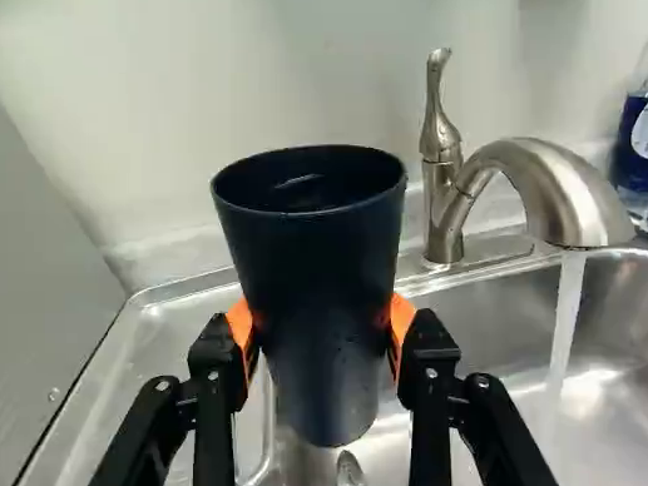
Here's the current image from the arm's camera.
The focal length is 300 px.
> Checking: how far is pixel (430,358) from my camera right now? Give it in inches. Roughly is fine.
5
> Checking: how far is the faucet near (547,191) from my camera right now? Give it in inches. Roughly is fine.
7
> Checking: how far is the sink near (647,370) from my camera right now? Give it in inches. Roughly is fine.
16
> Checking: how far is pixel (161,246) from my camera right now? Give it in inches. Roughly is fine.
19
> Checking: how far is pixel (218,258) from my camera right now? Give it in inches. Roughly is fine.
19
